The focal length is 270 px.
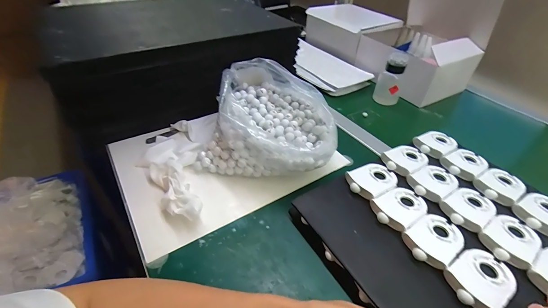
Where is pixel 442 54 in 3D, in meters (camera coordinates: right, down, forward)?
(0.403, -0.239, 0.647)

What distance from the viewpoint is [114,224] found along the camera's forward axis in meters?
1.104

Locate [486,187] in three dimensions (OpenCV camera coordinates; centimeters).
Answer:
(33.4, 5.3, 42.5)

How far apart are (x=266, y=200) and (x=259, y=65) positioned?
265 millimetres

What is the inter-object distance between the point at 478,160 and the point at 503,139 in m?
1.498

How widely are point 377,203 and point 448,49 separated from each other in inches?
19.93

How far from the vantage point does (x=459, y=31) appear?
742 millimetres

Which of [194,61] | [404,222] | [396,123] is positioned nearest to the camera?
[404,222]

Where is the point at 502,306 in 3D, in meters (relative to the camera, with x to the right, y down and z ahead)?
(0.248, 0.166, 0.294)

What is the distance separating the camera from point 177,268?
35.0 centimetres

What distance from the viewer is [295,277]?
1.148 ft

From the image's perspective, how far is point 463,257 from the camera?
33.9 cm

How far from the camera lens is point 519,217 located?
1.298 feet

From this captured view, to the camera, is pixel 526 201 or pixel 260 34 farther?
pixel 260 34

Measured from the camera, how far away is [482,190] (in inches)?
16.83

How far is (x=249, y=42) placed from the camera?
54.8 cm

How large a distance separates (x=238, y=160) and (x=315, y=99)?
180 mm

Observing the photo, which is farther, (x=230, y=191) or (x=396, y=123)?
(x=396, y=123)

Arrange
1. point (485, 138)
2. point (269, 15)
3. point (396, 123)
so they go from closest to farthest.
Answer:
point (269, 15) → point (396, 123) → point (485, 138)

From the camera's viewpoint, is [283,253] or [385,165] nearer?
[283,253]

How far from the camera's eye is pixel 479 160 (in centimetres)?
48.2

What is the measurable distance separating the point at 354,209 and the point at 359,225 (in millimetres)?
25

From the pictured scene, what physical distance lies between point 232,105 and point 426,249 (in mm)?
364
